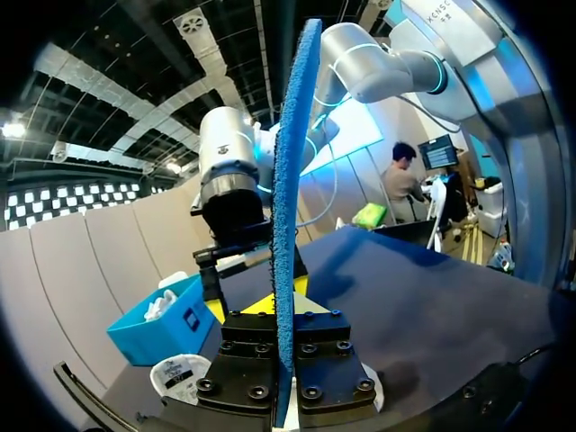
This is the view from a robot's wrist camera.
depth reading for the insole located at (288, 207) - 0.060 m
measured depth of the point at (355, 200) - 2.094 m
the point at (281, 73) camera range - 4.657 m
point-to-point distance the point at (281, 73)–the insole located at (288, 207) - 6.501 m
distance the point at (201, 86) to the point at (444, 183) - 5.574 m
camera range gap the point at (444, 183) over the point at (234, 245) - 1.342 m
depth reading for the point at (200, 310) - 0.480 m
